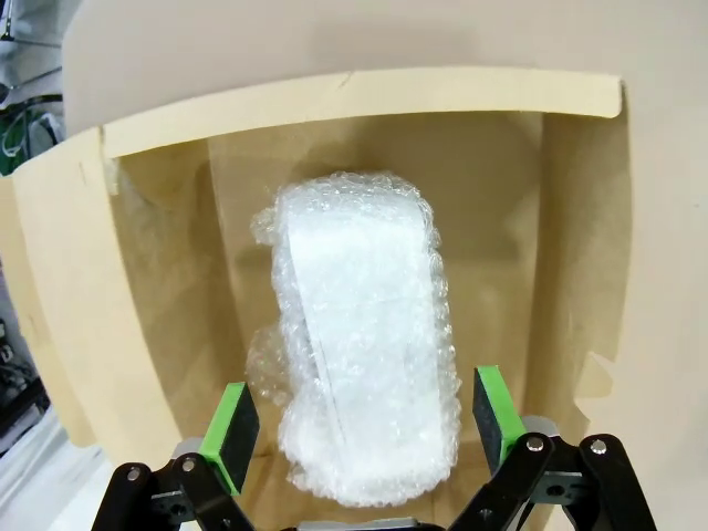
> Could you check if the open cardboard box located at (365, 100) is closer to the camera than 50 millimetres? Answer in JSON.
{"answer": false}
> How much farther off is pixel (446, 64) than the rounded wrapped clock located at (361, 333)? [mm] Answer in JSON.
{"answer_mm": 33}
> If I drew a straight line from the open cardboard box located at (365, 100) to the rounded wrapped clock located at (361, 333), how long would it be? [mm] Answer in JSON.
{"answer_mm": 80}
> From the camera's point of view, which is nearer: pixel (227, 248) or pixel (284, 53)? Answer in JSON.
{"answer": "pixel (284, 53)"}
